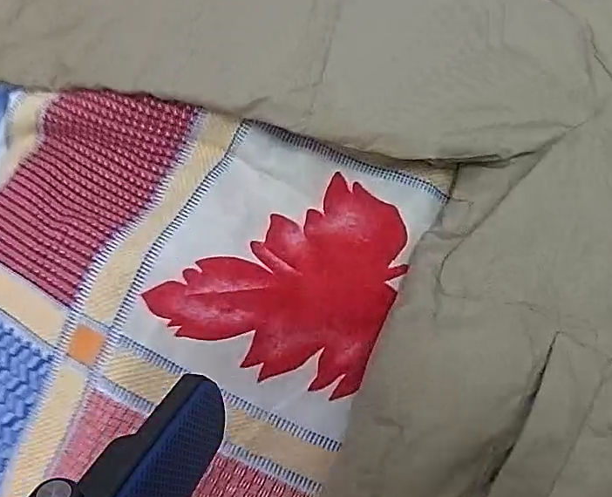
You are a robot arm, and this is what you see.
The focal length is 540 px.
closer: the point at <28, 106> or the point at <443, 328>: The point at <443, 328>
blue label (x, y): No blue label visible
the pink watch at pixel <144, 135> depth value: Not in frame
